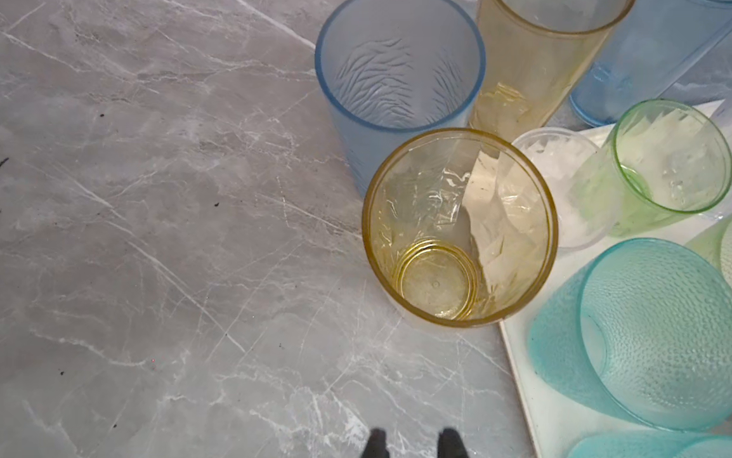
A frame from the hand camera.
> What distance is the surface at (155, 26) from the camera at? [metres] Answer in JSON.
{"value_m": 0.399}
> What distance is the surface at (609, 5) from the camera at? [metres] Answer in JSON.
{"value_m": 0.224}
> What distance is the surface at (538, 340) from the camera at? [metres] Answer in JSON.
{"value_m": 0.247}
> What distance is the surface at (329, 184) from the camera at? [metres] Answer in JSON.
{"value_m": 0.341}
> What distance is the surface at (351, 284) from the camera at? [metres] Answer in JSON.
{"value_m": 0.317}
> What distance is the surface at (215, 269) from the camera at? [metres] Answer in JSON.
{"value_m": 0.328}
